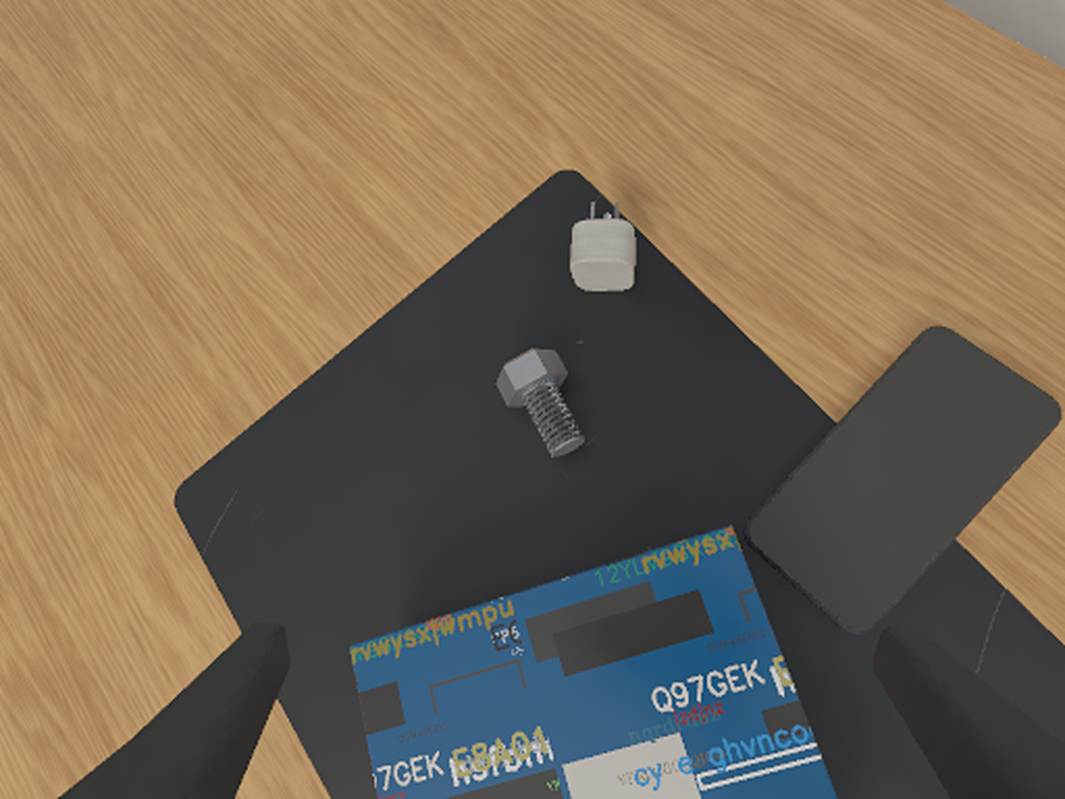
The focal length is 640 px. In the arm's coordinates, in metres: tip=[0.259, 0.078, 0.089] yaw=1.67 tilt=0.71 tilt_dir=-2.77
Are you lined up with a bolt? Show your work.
Bolt: pixel (541, 398)
Where the gripper would land if it went straight down: (639, 600)
Gap right in the image ≈ -0.047 m
Gap up in the image ≈ 0.095 m
Image right, in the arm's axes = (cos(yaw), sin(yaw)) = (cos(1.67), sin(1.67)) = (-0.099, 0.995)
Image up, in the arm's axes = (-sin(yaw), cos(yaw)) = (-0.995, -0.099)
Move = gap right × image right + gap up × image up = -0.047 × (-0.099, 0.995) + 0.095 × (-0.995, -0.099) = (-0.090, -0.056) m
Target = tip + move = (0.259, 0.078) + (-0.090, -0.056) = (0.169, 0.022) m
Length of the move = √((-0.090)² + (-0.056)²) = 0.106 m
Lined up (within 0.02 m)? 0.106 ≥ 0.02, so no
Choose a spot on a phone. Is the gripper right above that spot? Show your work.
Phone: pixel (901, 477)
Where the gripper would land if it went straight down: (639, 600)
Gap right in the image ≈ 0.118 m
Gap up in the image ≈ 0.054 m
Image right, in the arm's axes = (cos(yaw), sin(yaw)) = (cos(1.67), sin(1.67)) = (-0.099, 0.995)
Image up, in the arm's axes = (-sin(yaw), cos(yaw)) = (-0.995, -0.099)
Move = gap right × image right + gap up × image up = 0.118 × (-0.099, 0.995) + 0.054 × (-0.995, -0.099) = (-0.065, 0.112) m
Target = tip + move = (0.259, 0.078) + (-0.065, 0.112) = (0.194, 0.190) m
Length of the move = √((-0.065)² + 0.112²) = 0.129 m
Lined up (within 0.02 m)? 0.129 ≥ 0.02, so no
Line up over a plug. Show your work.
Plug: pixel (604, 252)
Where the gripper would land if it went straight down: (639, 600)
Gap right in the image ≈ -0.013 m
Gap up in the image ≈ 0.166 m
Image right, in the arm's axes = (cos(yaw), sin(yaw)) = (cos(1.67), sin(1.67)) = (-0.099, 0.995)
Image up, in the arm's axes = (-sin(yaw), cos(yaw)) = (-0.995, -0.099)
Move = gap right × image right + gap up × image up = -0.013 × (-0.099, 0.995) + 0.166 × (-0.995, -0.099) = (-0.164, -0.029) m
Target = tip + move = (0.259, 0.078) + (-0.164, -0.029) = (0.095, 0.049) m
Length of the move = √((-0.164)² + (-0.029)²) = 0.167 m
Lined up already (within 0.02 m)? 0.167 ≥ 0.02, so no
